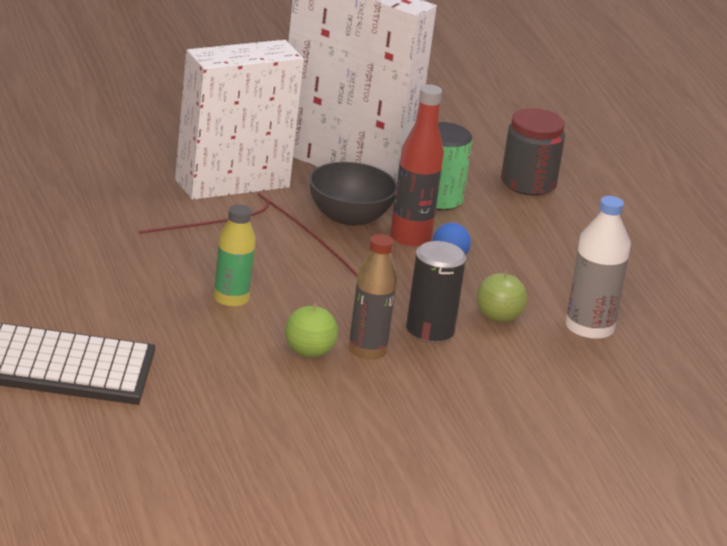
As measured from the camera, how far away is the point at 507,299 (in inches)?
139.28

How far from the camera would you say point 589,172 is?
3.999 meters

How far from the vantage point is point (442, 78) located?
13.880 feet

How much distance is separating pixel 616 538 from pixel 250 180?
36.05 inches

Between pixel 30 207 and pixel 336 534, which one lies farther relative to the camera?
pixel 30 207

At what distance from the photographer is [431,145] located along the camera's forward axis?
3666 millimetres

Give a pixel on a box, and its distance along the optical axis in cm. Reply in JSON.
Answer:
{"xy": [359, 77], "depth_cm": 381.1}

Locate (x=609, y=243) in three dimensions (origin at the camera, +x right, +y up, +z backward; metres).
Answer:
(0.325, 0.039, -3.503)

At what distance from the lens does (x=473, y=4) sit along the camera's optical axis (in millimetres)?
4506

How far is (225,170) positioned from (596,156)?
0.614 metres

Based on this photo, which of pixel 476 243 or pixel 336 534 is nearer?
pixel 336 534

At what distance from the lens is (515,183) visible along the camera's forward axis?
12.802 ft

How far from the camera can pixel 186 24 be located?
4302 millimetres

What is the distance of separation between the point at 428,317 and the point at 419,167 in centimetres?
27.8

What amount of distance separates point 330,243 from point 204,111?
10.04 inches

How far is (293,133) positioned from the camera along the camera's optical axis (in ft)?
12.473

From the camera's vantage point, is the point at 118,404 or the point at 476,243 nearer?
the point at 118,404

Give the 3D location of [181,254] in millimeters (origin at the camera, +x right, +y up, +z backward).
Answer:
(-250, 26, -3640)
